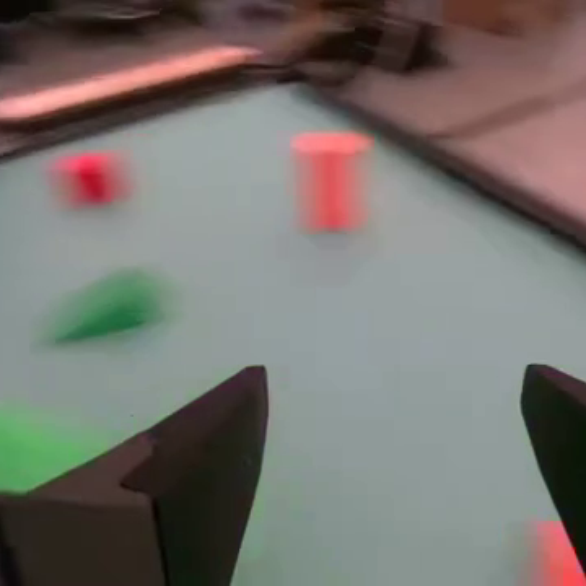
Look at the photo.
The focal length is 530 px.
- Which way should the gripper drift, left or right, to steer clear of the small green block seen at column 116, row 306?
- right
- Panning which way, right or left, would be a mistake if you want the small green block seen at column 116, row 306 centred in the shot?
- right
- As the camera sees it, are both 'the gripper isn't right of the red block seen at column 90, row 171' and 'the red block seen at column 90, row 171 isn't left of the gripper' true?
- no
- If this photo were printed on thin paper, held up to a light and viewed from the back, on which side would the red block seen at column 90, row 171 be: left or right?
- right
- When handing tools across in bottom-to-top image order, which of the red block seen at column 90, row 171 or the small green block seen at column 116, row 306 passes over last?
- the red block
